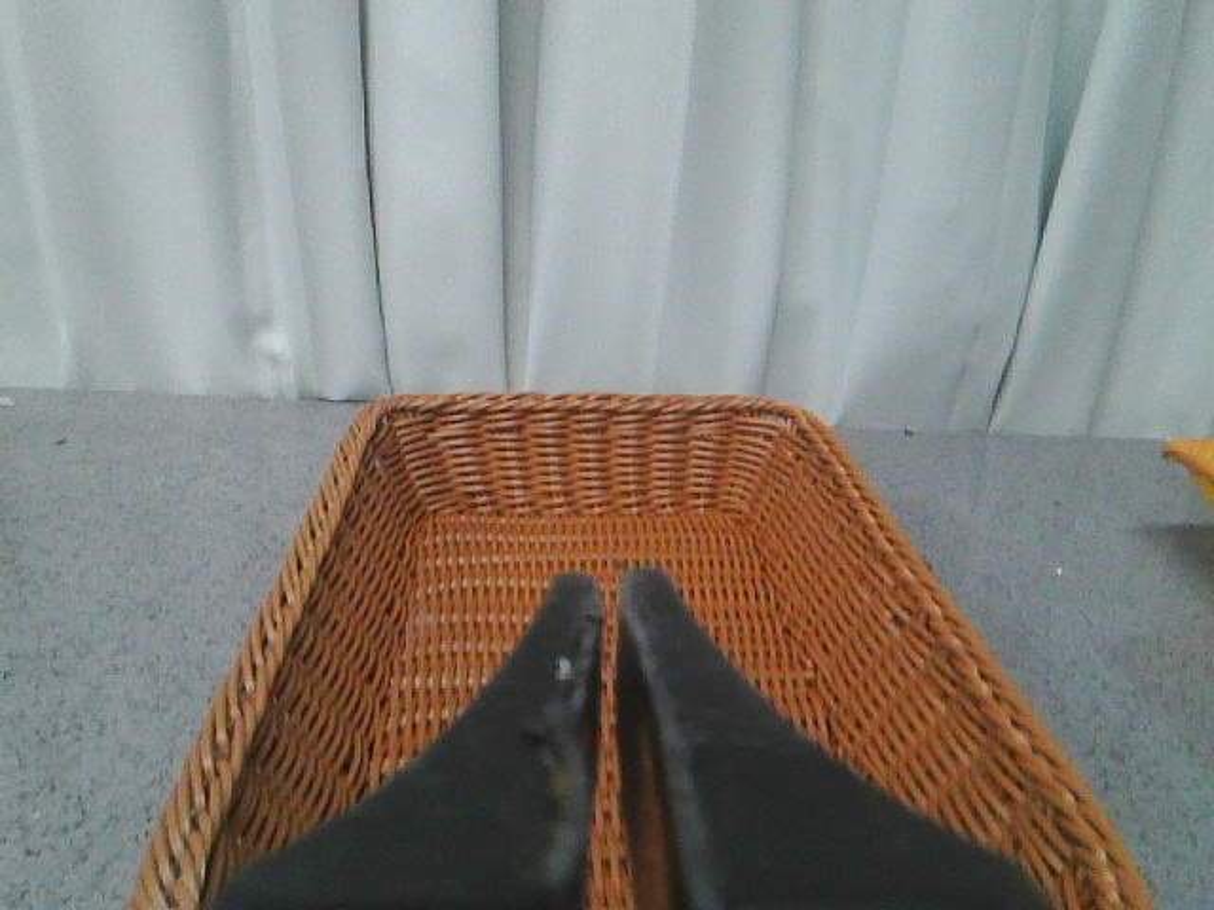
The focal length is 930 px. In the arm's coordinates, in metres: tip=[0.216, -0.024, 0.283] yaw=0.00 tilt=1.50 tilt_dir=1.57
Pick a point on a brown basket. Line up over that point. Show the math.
Brown basket: at (458, 501)
Going straight down, the gripper lands: below the picture
Offset right in the picture ≈ -0.058 m
Offset up in the picture ≈ 0.340 m
Picture right, in the arm's axes = (cos(yaw), sin(yaw)) = (cos(0.00), sin(0.00)) = (1.000, 0.000)
Picture up, in the arm's axes = (-sin(yaw), cos(yaw)) = (0.000, 1.000)
Move = offset right * picture right + offset up * picture up = -0.058 * (1.000, 0.000) + 0.340 * (0.000, 1.000) = (-0.058, 0.340) m
New position = tip + move = (0.216, -0.024) + (-0.058, 0.340) = (0.158, 0.316) m
Length of the move = sqrt((-0.058)^2 + 0.340^2) = 0.345 m
Lined up before the move (within 0.02 m)? 0.345 >= 0.02, so no
